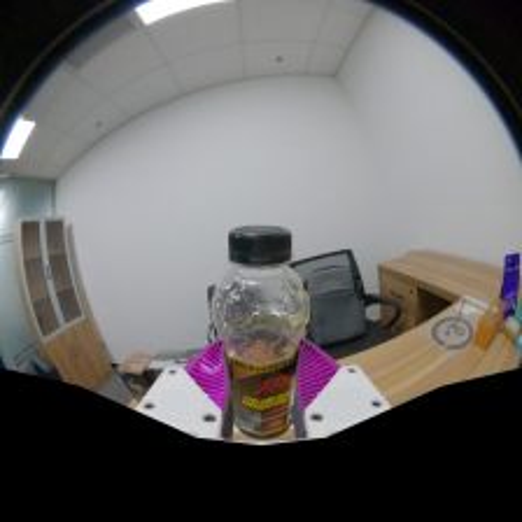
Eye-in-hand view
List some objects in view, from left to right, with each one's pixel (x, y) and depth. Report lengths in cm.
1. black office chair: [334, 283]; 106.4 cm
2. wooden cabinet: [418, 304]; 80.2 cm

